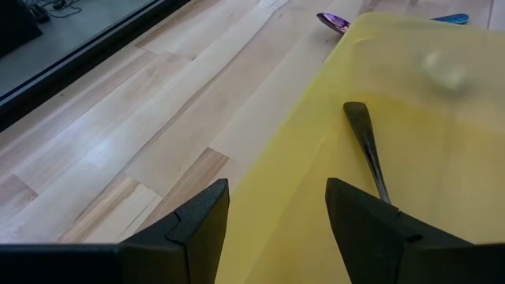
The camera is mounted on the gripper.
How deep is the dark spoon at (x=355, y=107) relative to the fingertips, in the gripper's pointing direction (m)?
Roughly 0.121 m
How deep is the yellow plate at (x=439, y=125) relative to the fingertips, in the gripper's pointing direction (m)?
Roughly 0.103 m
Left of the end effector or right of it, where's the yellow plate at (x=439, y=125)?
Right
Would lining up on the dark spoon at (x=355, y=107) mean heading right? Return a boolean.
True
